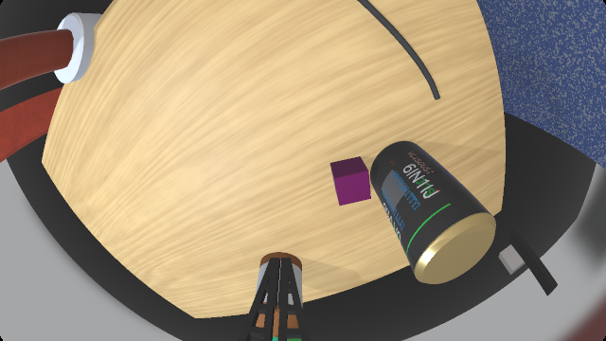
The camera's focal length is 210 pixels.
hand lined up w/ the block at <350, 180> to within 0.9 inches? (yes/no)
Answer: no
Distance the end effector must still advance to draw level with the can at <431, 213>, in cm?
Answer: Roughly 0.7 centimeters ahead of the tips.
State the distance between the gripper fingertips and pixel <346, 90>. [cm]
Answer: 14.3 centimeters from the fingertips.
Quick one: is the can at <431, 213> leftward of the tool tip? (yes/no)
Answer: no
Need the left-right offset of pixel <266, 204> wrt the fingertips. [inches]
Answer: Probably 1.0 inches to the left.
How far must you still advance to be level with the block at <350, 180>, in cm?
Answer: 7.8 centimeters ahead.
